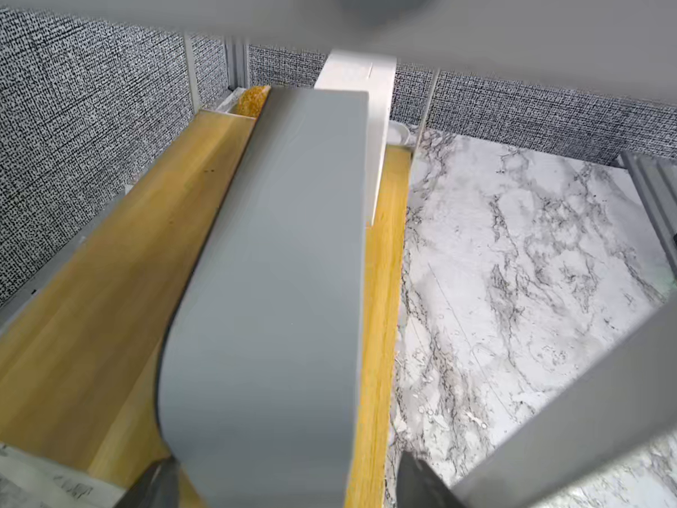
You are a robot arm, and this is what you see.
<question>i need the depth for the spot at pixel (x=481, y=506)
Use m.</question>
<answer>The spot at pixel (x=481, y=506) sits about 0.075 m away.</answer>
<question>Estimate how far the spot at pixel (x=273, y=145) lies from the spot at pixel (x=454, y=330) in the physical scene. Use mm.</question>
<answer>351 mm</answer>
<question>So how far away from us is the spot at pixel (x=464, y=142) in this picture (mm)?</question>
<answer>Depth: 692 mm.</answer>
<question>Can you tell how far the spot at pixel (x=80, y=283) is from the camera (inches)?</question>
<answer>It's roughly 7.8 in from the lens.</answer>
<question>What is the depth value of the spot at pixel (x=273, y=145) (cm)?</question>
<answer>Somewhere near 11.8 cm.</answer>
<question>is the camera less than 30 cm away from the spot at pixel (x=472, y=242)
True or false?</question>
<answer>False</answer>
